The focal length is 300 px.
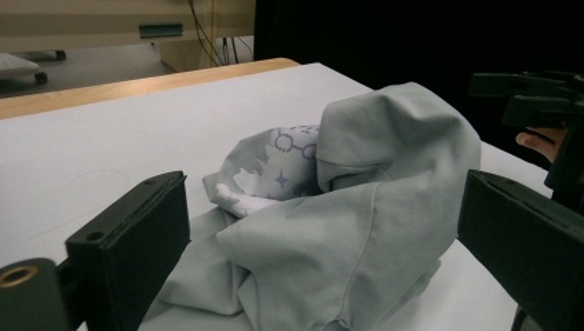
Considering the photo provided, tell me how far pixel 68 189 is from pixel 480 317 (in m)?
0.380

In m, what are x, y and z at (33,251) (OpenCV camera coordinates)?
(-0.195, 0.065, 0.224)

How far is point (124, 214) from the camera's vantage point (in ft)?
0.218

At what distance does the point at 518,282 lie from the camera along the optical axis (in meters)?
0.072

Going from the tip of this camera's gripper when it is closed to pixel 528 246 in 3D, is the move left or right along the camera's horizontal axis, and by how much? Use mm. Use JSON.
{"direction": "right", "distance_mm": 45}

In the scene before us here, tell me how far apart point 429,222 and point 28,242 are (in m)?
0.293

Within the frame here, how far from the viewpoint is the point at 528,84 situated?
0.299 m

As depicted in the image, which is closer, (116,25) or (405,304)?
(405,304)

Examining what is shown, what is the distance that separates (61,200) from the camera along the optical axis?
0.870 ft

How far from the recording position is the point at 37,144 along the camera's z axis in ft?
1.039

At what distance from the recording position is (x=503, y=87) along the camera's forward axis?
0.313 meters

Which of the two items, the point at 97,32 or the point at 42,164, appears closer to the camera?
the point at 42,164

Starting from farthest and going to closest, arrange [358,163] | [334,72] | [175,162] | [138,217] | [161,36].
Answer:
[161,36], [334,72], [175,162], [358,163], [138,217]

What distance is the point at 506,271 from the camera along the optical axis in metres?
0.076

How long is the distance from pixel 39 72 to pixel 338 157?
1881 mm

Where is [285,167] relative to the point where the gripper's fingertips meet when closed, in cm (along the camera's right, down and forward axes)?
(-1.5, -0.6, 14.8)

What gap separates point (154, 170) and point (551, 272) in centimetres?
32.5

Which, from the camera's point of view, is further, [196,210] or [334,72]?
[334,72]

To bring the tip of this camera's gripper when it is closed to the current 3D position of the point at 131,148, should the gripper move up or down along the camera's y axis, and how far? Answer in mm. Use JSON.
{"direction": "up", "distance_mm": 27}

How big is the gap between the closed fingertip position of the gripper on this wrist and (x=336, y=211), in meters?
0.096

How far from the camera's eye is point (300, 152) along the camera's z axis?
0.258 m

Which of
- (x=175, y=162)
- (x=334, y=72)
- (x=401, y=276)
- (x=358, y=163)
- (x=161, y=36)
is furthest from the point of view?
(x=161, y=36)

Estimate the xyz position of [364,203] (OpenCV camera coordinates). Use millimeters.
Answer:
(47, 25, 195)

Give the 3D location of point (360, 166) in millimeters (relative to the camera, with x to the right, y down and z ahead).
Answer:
(49, 0, 215)

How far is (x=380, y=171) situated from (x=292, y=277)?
9.6 centimetres

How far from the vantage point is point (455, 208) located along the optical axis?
18.2cm

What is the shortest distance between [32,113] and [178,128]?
0.595ft
